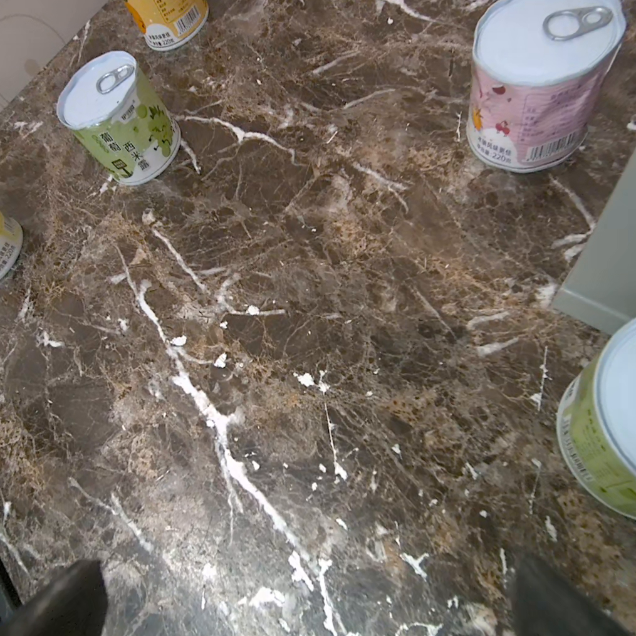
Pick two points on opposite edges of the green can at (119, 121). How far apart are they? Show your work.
Real span ≈ 6.9 cm
Edges: (88, 150), (154, 90)
Apparent span = sqrt((154 - 88)^2 + (150 - 90)^2) = 89 px
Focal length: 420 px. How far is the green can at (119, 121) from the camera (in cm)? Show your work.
Depth = focal length * real span / apparent span = 420 * 6.9 / 89 = 32.6 cm
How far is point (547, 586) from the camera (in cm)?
8.0
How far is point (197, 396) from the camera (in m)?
0.283
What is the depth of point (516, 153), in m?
0.262
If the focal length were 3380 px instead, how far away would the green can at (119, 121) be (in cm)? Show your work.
Depth = focal length * real span / apparent span = 3380 * 6.9 / 89 = 262.0 cm
